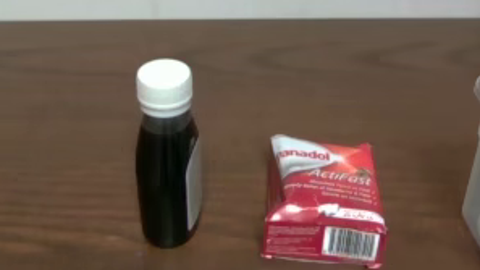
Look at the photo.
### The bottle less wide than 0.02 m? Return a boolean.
false

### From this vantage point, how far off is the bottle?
0.292 m

